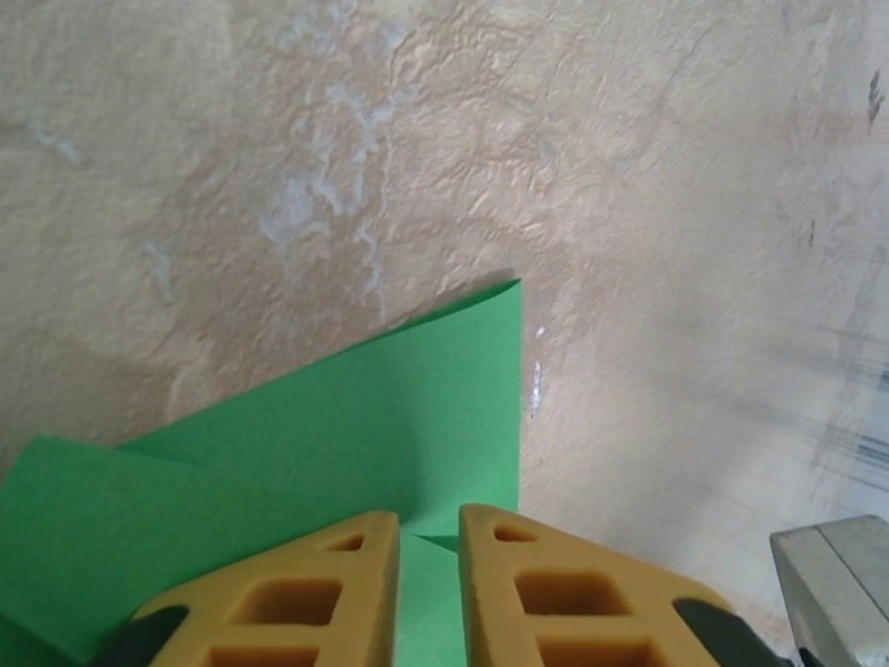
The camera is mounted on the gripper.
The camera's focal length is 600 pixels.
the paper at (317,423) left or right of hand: left
